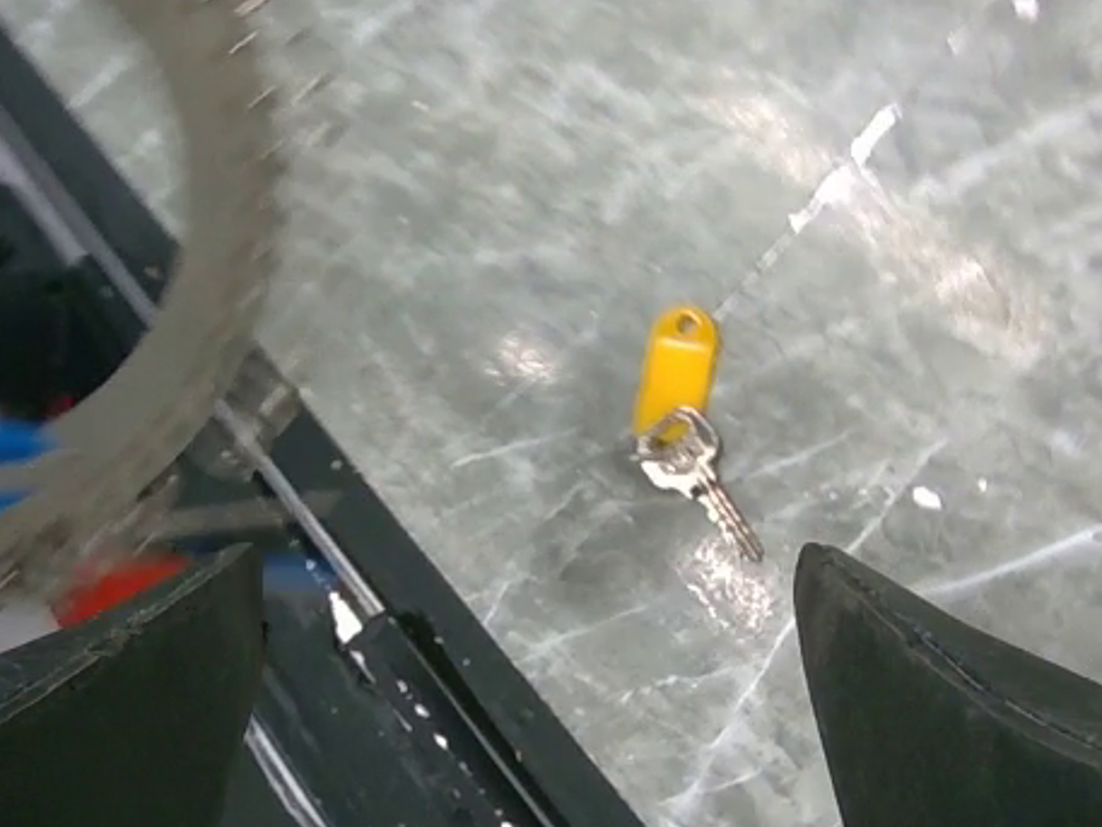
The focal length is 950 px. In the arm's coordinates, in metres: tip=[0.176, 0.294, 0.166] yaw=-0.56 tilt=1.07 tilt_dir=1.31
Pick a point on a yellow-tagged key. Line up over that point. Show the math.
Yellow-tagged key: at (683, 336)
Going straight down, the gripper lands at: (795, 567)
Gap right in the image ≈ -0.032 m
Gap up in the image ≈ 0.073 m
Image right, in the arm's axes = (cos(yaw), sin(yaw)) = (cos(-0.56), sin(-0.56)) = (0.847, -0.531)
Image up, in the arm's axes = (-sin(yaw), cos(yaw)) = (0.531, 0.847)
Move = gap right · image right + gap up · image up = -0.032 · (0.847, -0.531) + 0.073 · (0.531, 0.847) = (0.012, 0.079) m
Target = tip + move = (0.176, 0.294) + (0.012, 0.079) = (0.188, 0.373) m
Distance to move = √(0.012² + 0.079²) = 0.080 m
Lined up before the move (within 0.02 m)? 0.080 ≥ 0.02, so no
